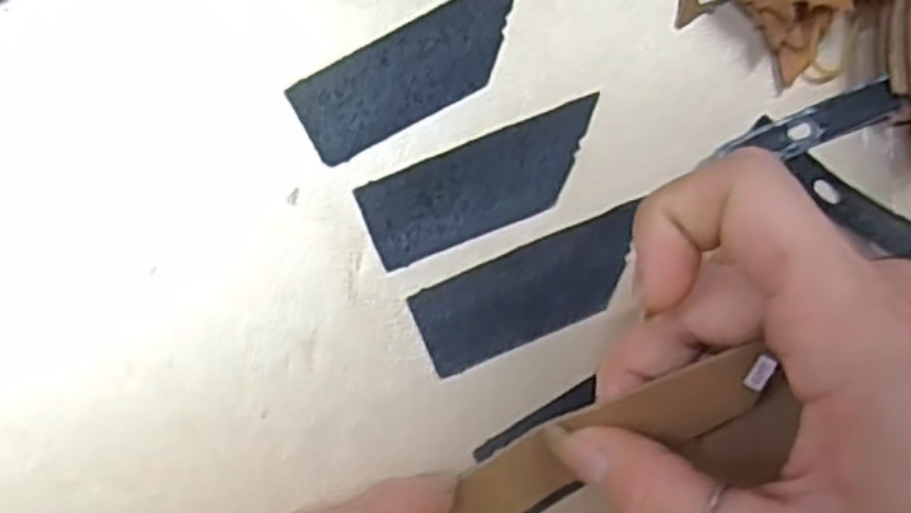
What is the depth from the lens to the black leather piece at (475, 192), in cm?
22.9
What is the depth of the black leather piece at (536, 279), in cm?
23.0
